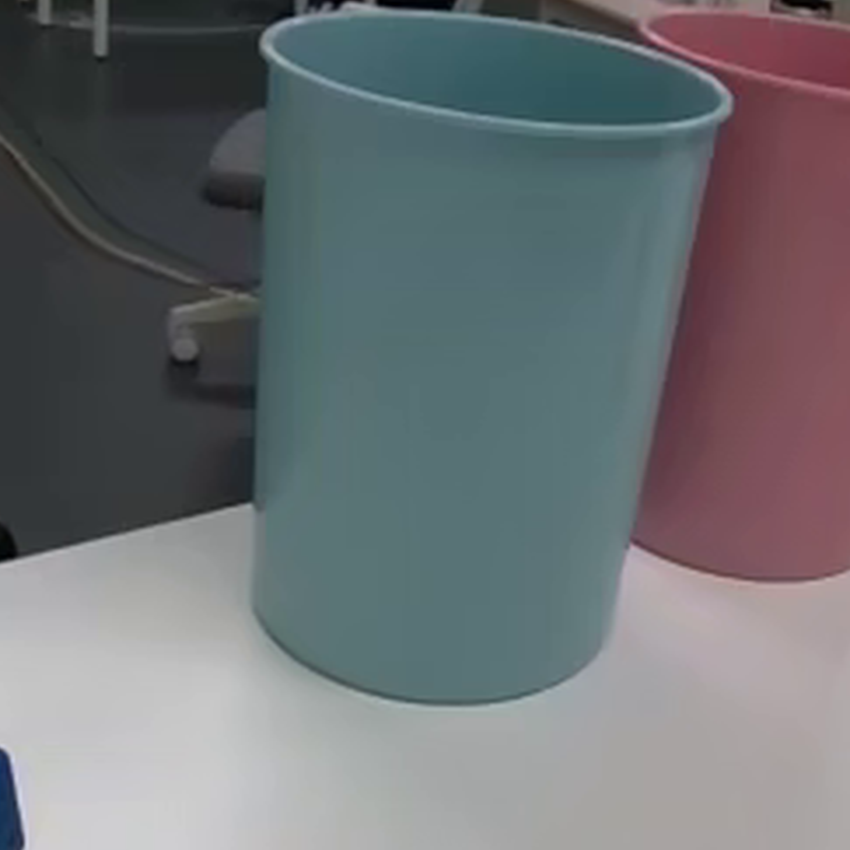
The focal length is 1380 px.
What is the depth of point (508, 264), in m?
0.379
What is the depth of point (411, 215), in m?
0.372
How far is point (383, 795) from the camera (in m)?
0.413
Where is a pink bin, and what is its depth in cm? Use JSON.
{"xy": [841, 215], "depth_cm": 48.5}
